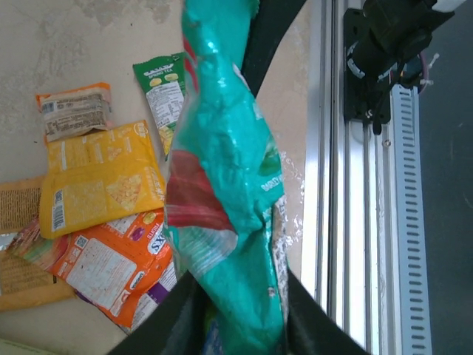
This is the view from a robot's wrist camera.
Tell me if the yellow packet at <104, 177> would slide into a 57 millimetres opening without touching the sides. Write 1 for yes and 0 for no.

0

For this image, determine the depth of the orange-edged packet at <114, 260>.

Along the camera's viewing axis, the orange-edged packet at <114, 260> is 322 millimetres out.

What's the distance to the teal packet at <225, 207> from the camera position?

The distance from the camera to the teal packet at <225, 207> is 60 millimetres.

